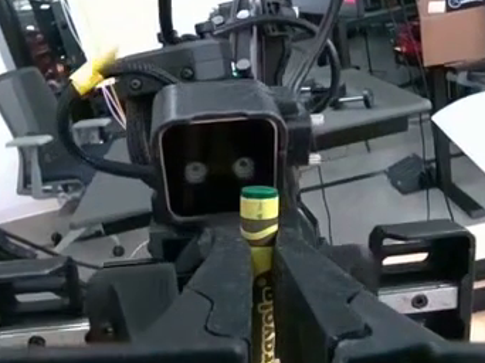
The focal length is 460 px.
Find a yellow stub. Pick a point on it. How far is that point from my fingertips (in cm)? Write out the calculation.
Where the fingertips would meet: at (270, 249), depth: about 10.9 cm
Yellow stub: at (85, 78), depth: about 23.6 cm
Forward = object depth - fingertip depth = 23.6 - 10.9 = 12.7 cm
Right of the fingertips: about -8.2 cm
Down from the fingertips: about -6.6 cm
Distance = sqrt(forward^2 + right^2 + down^2) = sqrt(12.7^2 + (-8.2)^2 + (-6.6)^2) = 16.5 cm
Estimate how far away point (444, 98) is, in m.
2.247
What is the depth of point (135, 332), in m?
0.137
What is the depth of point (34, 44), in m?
3.406
